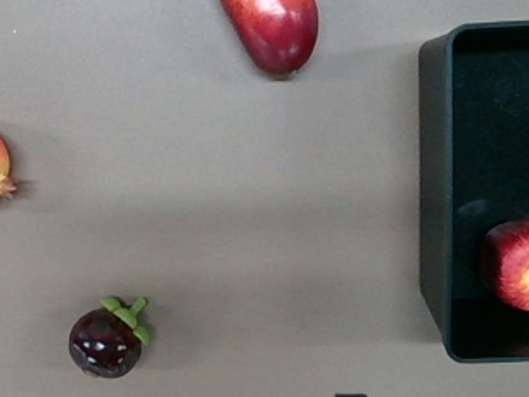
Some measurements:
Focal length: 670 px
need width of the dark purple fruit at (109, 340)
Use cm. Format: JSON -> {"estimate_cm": 6.4}
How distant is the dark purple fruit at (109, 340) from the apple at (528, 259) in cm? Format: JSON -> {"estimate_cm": 33.0}
